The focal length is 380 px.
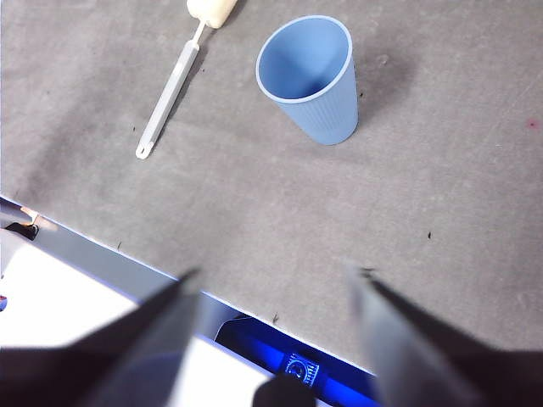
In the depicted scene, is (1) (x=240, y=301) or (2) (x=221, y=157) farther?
(2) (x=221, y=157)

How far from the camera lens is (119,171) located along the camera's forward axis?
19.71 inches

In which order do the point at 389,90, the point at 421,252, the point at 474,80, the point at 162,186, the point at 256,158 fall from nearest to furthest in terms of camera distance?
the point at 421,252 < the point at 474,80 < the point at 389,90 < the point at 256,158 < the point at 162,186

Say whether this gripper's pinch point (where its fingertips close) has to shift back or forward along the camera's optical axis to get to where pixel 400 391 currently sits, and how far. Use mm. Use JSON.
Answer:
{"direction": "back", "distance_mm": 39}

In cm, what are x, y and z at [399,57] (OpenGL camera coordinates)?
(12.7, 15.2, -40.3)

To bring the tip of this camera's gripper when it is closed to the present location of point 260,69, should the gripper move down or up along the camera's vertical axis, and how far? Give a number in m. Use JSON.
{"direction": "up", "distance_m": 0.138}

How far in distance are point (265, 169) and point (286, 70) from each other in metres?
0.11

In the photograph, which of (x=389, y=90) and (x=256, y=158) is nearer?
(x=389, y=90)

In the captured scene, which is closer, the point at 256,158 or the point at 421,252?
the point at 421,252

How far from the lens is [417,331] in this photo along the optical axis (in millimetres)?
88

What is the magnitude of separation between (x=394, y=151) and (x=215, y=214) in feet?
0.67

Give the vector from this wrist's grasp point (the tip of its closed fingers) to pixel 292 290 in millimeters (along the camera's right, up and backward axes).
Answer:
(14, -60, -239)

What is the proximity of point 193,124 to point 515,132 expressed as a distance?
13.70 inches

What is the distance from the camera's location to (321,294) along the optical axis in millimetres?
361

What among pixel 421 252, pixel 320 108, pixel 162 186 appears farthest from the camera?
pixel 162 186

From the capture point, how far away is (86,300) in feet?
1.50

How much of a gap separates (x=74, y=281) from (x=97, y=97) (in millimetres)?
266

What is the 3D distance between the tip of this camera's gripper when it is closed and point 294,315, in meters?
0.25

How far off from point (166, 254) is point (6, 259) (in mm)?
261

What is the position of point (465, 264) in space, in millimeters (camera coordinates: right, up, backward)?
(158, -53, -325)

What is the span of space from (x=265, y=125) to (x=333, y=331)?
235 mm

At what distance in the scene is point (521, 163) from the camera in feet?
1.09

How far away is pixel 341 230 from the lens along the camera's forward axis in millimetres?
372

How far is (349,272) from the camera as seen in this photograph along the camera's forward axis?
0.36m

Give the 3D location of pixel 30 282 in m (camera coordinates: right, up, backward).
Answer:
(-0.320, -0.104, -0.496)

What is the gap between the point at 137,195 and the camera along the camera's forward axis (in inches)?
18.80

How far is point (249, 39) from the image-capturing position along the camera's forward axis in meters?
0.49
